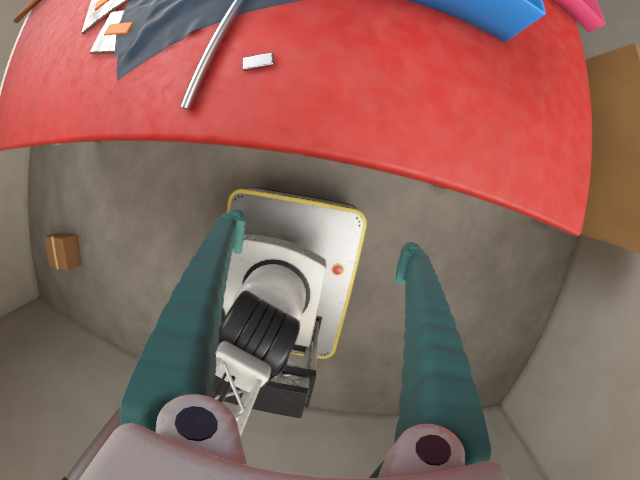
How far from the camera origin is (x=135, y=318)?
1333mm

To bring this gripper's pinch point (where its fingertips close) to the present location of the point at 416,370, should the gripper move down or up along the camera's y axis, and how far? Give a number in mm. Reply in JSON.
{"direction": "down", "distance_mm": 47}

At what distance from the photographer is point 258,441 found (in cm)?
109.9

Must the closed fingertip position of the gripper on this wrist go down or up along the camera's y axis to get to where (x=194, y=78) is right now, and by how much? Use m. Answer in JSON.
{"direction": "up", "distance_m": 0.260}

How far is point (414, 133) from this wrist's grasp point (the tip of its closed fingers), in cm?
21.8

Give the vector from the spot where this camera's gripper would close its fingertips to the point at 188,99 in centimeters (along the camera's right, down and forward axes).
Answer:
(-21.0, -22.6, 0.8)

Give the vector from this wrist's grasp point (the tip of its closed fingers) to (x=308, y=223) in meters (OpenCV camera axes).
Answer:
(-0.044, -0.063, 0.575)

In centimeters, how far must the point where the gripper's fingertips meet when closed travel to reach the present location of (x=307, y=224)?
58.1

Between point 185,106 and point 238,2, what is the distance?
0.687 feet

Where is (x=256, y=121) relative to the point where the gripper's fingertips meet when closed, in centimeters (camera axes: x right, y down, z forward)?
(-9.8, -18.2, 3.3)

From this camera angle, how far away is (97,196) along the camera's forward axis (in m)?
1.154

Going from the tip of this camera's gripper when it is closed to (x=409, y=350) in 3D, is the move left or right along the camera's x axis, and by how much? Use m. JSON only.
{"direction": "right", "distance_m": 0.044}

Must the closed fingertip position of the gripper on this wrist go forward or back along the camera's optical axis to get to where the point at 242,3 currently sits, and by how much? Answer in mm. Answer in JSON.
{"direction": "back", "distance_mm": 29}

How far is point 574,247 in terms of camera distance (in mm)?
1138

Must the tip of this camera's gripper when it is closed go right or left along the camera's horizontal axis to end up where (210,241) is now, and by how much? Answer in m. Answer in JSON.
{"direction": "left", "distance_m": 0.084}

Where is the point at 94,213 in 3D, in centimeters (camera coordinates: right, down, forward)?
(-150.7, -17.7, 118.0)

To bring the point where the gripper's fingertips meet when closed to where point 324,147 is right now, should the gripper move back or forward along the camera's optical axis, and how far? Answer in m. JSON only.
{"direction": "forward", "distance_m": 0.040}

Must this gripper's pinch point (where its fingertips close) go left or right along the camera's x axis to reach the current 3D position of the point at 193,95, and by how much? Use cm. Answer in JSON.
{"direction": "left", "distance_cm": 20.3}
